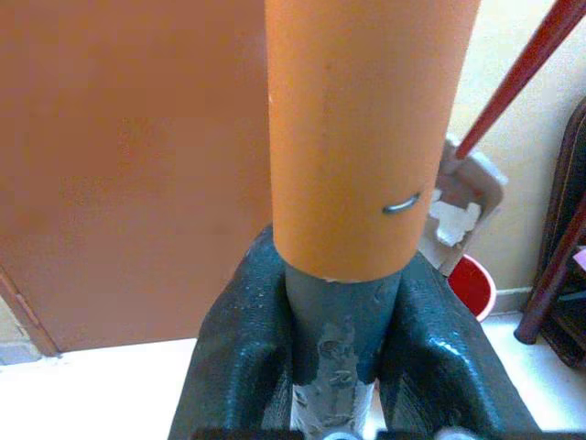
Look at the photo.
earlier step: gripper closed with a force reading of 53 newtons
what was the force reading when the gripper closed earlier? the force reading was 53 newtons.
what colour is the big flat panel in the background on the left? brown
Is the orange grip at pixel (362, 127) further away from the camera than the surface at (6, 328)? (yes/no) no
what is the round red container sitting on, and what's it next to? on the floor, next to the wall
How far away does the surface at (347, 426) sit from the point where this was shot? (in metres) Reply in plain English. The picture puts the surface at (347, 426) at a depth of 0.091 m.
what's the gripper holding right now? it's holding an orange cylinder with a dark lower part.
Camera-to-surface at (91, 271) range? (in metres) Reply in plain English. From the viewpoint of this photo, the surface at (91, 271) is 0.873 m away.
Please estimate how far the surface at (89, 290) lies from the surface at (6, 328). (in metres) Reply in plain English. Measured point to point, the surface at (89, 290) and the surface at (6, 328) are 0.253 m apart.
